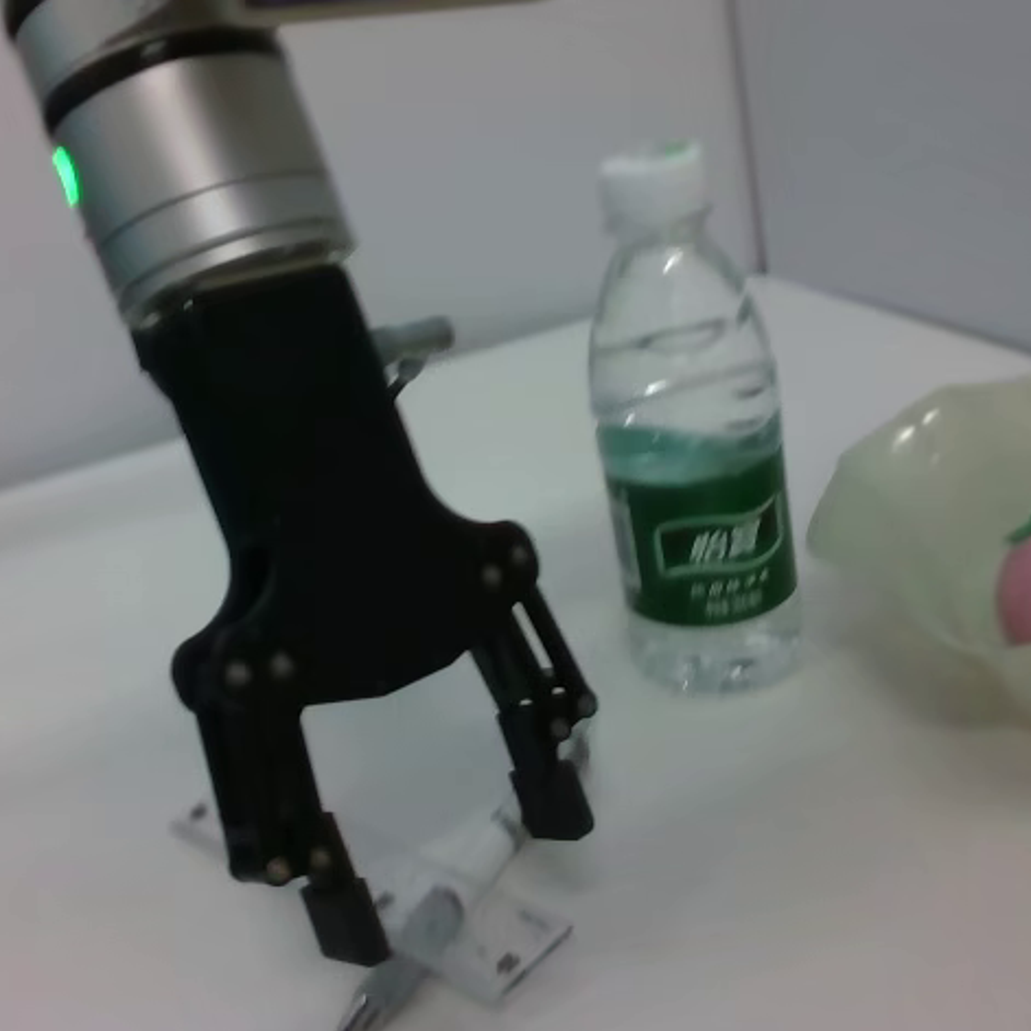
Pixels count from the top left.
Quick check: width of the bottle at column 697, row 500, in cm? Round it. roughly 6 cm
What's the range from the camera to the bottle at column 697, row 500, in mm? roughly 411 mm
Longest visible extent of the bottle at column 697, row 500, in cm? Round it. roughly 17 cm
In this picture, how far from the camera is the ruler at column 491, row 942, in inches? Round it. roughly 14 in
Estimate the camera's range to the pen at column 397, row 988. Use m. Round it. roughly 0.35 m
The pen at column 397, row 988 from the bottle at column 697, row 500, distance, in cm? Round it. roughly 17 cm
